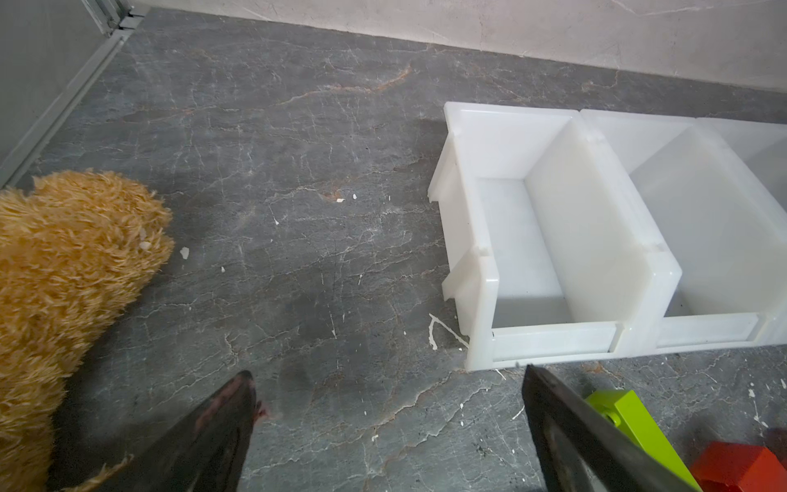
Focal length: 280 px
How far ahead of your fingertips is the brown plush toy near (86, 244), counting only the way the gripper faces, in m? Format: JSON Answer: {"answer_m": 0.057}
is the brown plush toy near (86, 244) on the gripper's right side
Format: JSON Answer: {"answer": false}
